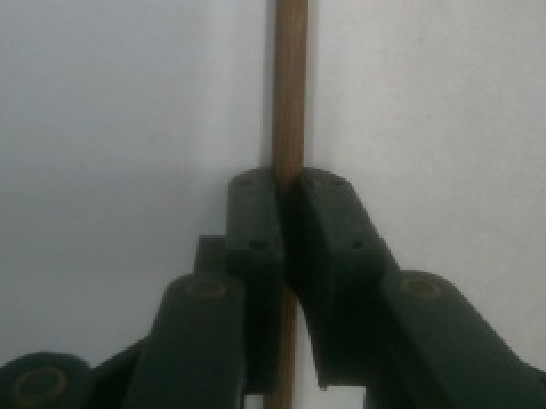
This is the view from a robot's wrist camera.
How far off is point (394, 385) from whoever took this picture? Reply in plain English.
About 6.5 cm from the camera.
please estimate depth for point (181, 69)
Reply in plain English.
It's roughly 10.0 cm from the lens.
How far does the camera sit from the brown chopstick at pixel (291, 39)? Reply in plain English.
It's roughly 9.9 cm from the lens.
